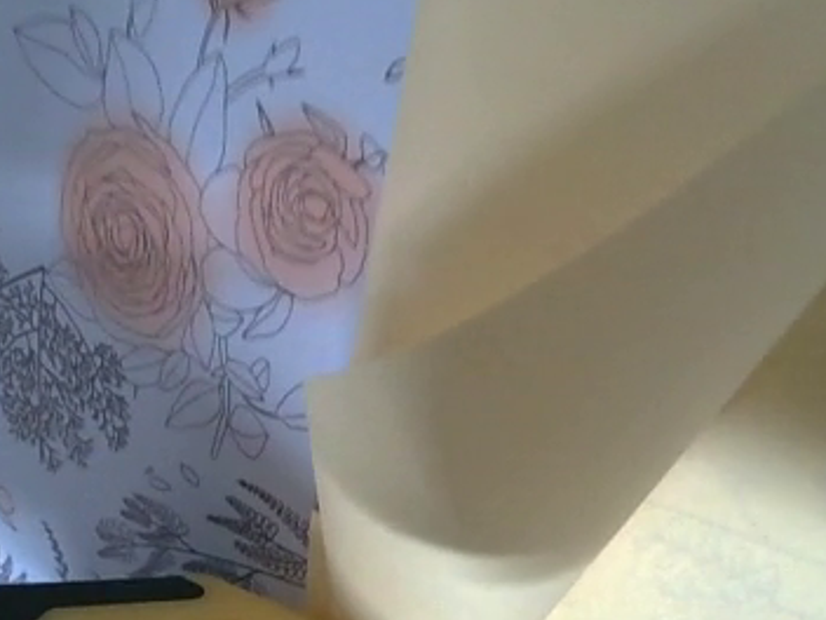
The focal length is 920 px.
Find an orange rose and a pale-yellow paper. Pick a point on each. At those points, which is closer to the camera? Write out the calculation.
Orange rose: at (132, 217), depth ≈ 16.5 cm
Pale-yellow paper: at (686, 76), depth ≈ 10.3 cm
Compare the depths: 10.3 < 16.5
Answer: pale-yellow paper
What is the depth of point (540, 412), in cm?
12.0
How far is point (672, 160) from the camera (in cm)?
10.6
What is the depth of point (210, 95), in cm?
14.6
